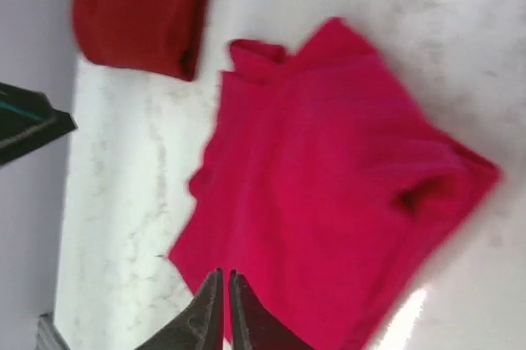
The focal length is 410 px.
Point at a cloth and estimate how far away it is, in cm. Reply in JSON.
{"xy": [327, 187], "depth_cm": 26.5}
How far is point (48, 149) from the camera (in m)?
0.68
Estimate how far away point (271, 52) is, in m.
0.32
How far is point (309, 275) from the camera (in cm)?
28.9
